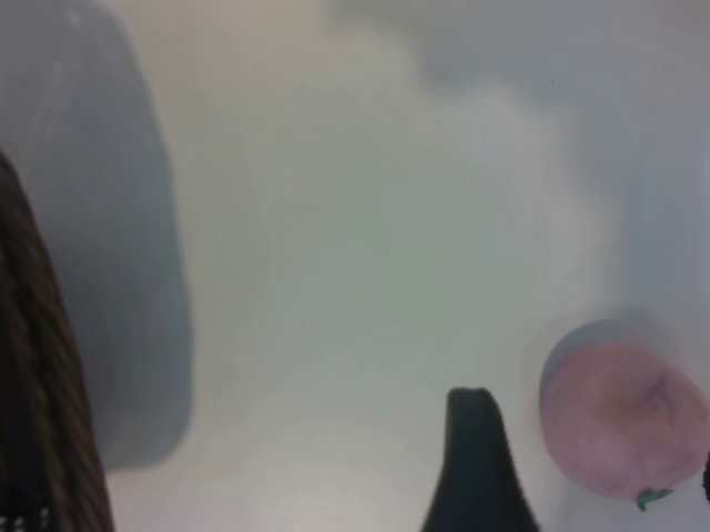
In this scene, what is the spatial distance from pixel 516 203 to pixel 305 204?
0.113m

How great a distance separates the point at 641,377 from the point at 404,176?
0.533 feet

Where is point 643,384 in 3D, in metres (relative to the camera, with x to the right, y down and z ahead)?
(0.148, 0.068, 0.298)

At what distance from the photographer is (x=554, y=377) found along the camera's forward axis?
304mm

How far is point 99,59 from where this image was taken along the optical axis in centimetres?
30.4

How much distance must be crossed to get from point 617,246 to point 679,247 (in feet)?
0.105

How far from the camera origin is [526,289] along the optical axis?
307mm

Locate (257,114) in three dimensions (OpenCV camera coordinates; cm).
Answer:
(-5.3, -7.4, 30.3)

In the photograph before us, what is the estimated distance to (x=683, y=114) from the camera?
305 millimetres

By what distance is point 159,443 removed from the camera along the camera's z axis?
1.003 feet

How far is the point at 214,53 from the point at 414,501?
0.855 ft

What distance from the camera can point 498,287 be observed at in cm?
30.7

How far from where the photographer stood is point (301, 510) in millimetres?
306

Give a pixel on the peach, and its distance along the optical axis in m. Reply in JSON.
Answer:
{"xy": [621, 416], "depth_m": 0.296}

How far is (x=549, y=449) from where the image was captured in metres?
0.302
